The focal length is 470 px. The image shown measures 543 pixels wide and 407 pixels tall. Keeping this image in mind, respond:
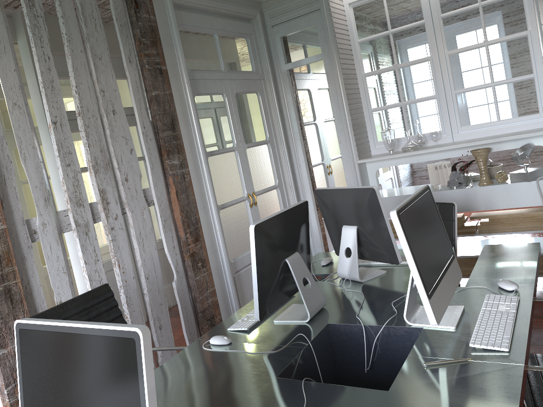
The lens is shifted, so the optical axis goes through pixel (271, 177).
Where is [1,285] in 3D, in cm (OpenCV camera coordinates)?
(-121, 49, 211)

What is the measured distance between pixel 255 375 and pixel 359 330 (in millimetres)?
489

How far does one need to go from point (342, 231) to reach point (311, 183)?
1940mm

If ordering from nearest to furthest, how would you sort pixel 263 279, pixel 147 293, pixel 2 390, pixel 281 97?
pixel 263 279 → pixel 2 390 → pixel 147 293 → pixel 281 97

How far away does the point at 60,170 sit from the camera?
2.48 meters

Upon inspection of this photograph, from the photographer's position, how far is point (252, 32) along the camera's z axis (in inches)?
165

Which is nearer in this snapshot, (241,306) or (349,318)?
(349,318)

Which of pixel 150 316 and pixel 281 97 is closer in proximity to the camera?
pixel 150 316

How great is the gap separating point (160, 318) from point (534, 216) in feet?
8.99

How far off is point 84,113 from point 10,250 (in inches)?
33.7

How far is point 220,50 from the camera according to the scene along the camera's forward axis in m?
3.78

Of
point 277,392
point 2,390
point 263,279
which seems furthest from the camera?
point 2,390

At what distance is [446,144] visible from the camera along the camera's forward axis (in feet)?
12.7

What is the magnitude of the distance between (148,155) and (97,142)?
0.38 m

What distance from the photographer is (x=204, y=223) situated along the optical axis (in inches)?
130

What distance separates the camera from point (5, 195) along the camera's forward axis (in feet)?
7.26

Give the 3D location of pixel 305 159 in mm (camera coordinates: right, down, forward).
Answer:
(315, -164, 4388)

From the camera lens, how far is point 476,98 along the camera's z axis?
386 centimetres

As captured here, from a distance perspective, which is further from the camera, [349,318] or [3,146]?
[3,146]

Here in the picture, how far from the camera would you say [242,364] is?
1767 millimetres

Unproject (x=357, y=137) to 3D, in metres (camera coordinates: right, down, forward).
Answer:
(0.76, -0.35, 4.14)

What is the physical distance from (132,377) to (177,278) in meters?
2.14

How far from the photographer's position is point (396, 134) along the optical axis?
13.9 feet
